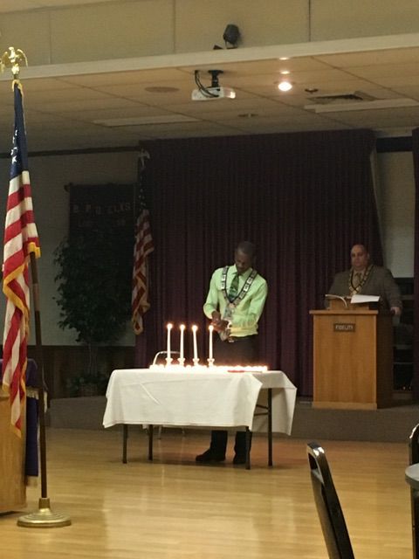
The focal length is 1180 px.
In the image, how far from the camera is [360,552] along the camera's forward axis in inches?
241

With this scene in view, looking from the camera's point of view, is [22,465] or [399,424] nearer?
[22,465]

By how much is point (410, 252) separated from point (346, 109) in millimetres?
2236

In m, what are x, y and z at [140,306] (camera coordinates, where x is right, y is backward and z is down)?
(-0.81, -13.94, 0.31)

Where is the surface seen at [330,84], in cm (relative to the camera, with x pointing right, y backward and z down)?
(104, -1020, -168)

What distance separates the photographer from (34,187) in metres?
15.2

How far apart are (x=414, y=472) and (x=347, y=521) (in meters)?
4.03

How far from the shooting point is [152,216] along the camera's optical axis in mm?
14102

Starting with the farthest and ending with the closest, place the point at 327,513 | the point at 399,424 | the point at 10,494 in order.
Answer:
1. the point at 399,424
2. the point at 10,494
3. the point at 327,513

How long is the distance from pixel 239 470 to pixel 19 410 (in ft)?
9.20

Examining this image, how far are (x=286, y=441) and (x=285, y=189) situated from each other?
332 centimetres

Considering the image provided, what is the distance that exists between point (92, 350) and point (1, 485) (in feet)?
24.0

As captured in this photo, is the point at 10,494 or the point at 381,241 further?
the point at 381,241

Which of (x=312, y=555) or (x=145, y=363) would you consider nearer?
(x=312, y=555)

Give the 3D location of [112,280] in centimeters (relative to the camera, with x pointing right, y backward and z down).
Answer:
(-117, -1417, 2)

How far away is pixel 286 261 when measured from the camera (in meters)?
13.5

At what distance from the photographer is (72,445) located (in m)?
11.0

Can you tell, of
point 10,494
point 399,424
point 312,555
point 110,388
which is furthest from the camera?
point 399,424

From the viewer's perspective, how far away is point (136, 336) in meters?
14.1

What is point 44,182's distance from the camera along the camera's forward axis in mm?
15117

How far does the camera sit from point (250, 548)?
6281mm

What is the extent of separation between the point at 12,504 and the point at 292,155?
7204 mm

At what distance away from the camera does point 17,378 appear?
272 inches
